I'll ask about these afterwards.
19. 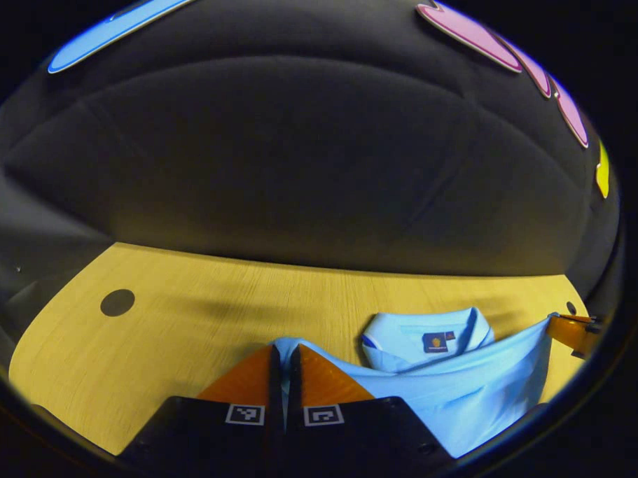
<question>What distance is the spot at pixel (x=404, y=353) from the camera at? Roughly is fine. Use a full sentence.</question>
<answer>The distance from the camera to the spot at pixel (x=404, y=353) is 19 cm.</answer>
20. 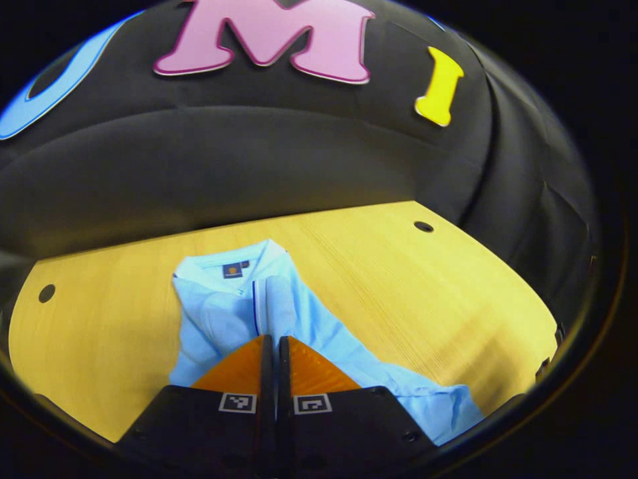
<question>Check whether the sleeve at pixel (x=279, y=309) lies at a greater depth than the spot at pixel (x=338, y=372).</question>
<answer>yes</answer>
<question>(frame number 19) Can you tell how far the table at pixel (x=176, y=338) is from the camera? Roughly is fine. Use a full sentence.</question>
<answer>The range from the camera to the table at pixel (x=176, y=338) is 17 cm.</answer>
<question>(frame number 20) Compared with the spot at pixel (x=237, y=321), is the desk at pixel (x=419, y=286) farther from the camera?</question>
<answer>yes</answer>
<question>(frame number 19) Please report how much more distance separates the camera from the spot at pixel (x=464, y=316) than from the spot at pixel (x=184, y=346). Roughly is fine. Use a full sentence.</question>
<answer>The distance from the camera to the spot at pixel (x=464, y=316) exceeds that to the spot at pixel (x=184, y=346) by 6 cm.</answer>
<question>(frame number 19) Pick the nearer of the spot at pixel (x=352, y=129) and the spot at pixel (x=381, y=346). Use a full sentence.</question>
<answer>Of the spot at pixel (x=352, y=129) and the spot at pixel (x=381, y=346), the camera is closer to the spot at pixel (x=352, y=129).</answer>
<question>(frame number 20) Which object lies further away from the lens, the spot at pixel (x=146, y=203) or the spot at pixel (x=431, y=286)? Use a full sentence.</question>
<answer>For the spot at pixel (x=146, y=203) versus the spot at pixel (x=431, y=286), the deeper object is the spot at pixel (x=431, y=286).</answer>
